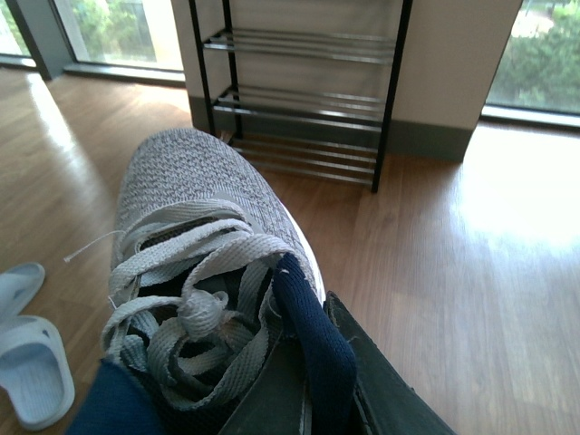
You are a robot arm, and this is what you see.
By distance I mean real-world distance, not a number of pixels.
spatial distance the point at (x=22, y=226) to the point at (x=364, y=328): 88.7 cm
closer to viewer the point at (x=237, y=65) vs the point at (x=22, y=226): The point at (x=22, y=226)
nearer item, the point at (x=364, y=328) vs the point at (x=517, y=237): The point at (x=364, y=328)
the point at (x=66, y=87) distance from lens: 159.0 cm
